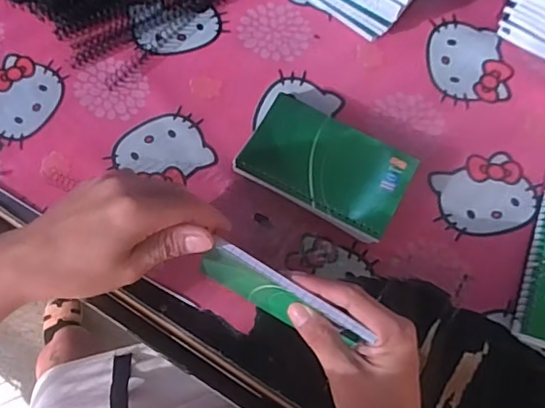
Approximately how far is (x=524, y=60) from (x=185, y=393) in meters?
0.47

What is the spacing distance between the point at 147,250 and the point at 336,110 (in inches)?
9.88

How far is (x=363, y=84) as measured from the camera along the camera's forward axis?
525 millimetres

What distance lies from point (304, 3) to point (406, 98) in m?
0.14

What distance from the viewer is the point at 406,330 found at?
35.2 centimetres

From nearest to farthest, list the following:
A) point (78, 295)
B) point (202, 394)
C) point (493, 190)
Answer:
point (78, 295), point (493, 190), point (202, 394)

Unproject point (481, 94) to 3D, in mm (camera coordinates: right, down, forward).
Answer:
(181, -94, 537)

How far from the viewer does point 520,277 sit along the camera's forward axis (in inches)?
18.43

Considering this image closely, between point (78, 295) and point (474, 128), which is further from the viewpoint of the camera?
point (474, 128)

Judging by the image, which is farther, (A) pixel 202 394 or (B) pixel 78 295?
(A) pixel 202 394

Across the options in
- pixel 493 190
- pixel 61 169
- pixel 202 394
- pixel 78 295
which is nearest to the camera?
pixel 78 295

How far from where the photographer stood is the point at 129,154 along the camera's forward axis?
46.4cm

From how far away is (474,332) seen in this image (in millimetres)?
448

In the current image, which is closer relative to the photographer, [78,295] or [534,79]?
[78,295]

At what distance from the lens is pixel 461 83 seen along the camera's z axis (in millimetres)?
539

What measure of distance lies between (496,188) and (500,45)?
144mm

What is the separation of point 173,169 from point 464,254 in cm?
25.4

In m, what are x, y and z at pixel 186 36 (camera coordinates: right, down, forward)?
(-0.085, -0.156, 0.520)

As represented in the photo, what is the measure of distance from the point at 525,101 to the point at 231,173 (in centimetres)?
27.2

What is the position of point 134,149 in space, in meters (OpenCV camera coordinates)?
(-0.124, -0.048, 0.467)

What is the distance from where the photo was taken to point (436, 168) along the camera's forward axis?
19.69 inches

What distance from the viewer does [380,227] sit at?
0.45 metres

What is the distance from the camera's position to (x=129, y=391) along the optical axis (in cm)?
57.8
